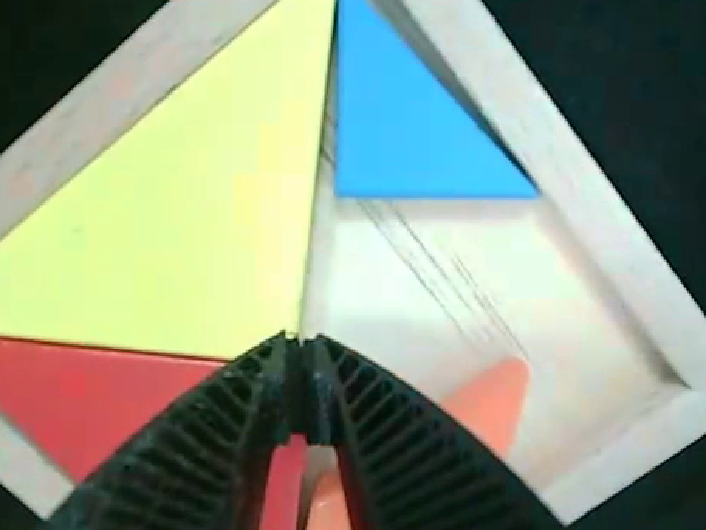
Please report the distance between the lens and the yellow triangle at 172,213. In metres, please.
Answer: The camera sees the yellow triangle at 172,213 at a depth of 0.127 metres.
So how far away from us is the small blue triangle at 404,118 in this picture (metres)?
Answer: From the lens, the small blue triangle at 404,118 is about 0.123 metres away.
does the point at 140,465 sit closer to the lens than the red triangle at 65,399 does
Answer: yes
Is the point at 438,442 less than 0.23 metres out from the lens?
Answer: yes
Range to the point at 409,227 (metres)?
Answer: In camera coordinates, the point at 409,227 has a depth of 0.132 metres.
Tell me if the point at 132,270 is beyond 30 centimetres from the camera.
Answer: no
